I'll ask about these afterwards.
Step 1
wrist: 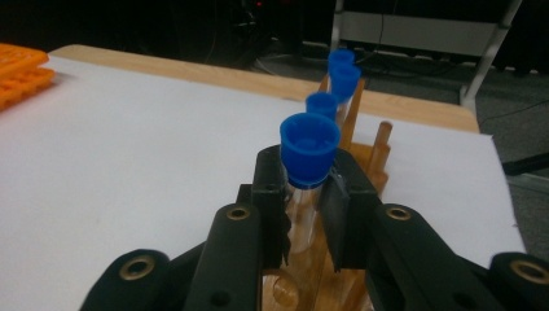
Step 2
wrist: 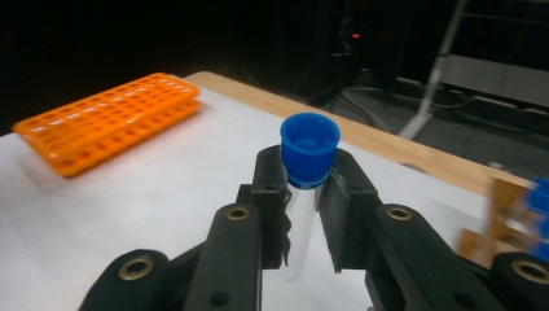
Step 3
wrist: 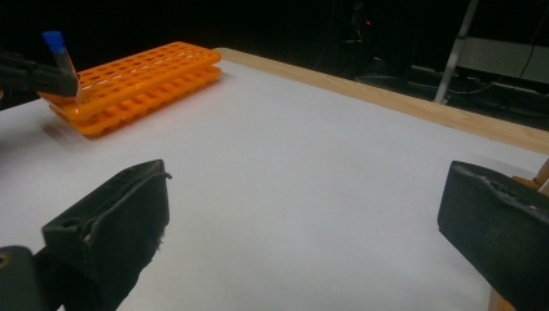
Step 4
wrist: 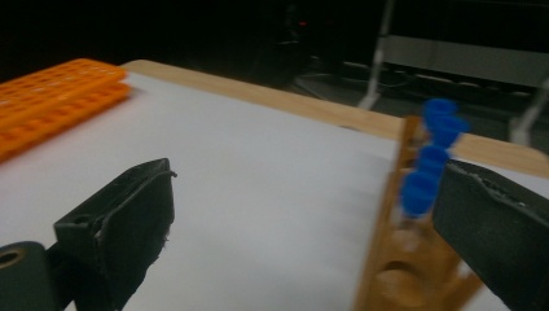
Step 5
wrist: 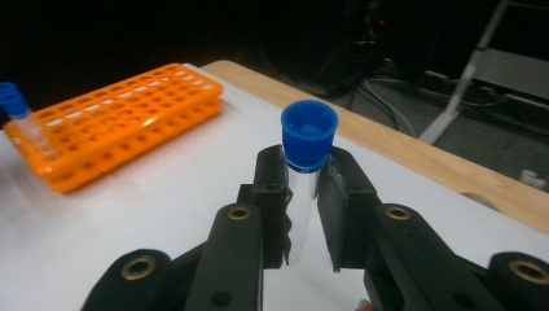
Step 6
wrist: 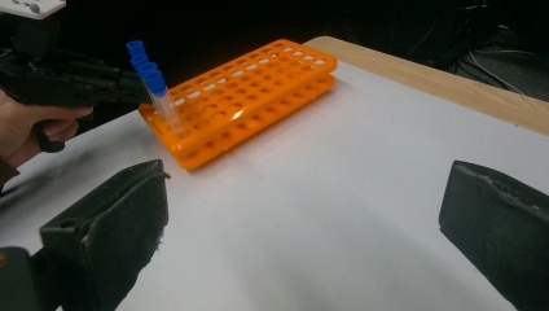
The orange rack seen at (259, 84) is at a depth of 35.8 cm.
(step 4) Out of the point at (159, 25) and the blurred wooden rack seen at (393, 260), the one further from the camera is the point at (159, 25).
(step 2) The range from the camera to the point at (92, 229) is 31.2 cm.
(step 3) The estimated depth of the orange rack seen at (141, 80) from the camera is 39.4 cm.
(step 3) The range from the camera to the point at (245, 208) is 26.8 cm.
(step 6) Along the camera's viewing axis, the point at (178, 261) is 24.7 cm out.
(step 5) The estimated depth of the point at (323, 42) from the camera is 144.0 cm.
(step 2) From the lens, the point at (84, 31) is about 99.2 cm away.
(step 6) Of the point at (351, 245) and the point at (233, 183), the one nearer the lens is the point at (351, 245).
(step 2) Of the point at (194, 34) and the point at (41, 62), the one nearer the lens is the point at (41, 62).
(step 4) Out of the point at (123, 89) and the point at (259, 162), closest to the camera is the point at (259, 162).
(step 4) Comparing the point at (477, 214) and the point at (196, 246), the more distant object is the point at (196, 246).
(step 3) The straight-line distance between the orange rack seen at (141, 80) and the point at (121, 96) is 4.2 cm.
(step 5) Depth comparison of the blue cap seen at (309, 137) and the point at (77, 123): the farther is the point at (77, 123).
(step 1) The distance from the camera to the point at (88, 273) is 20.8 cm.
